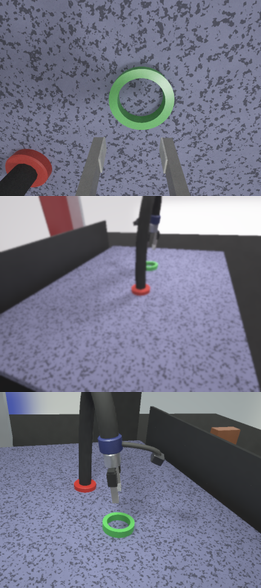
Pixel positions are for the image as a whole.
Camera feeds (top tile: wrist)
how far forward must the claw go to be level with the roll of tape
That'd be 9.2 cm.
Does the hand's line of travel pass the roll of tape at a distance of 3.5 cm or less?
no
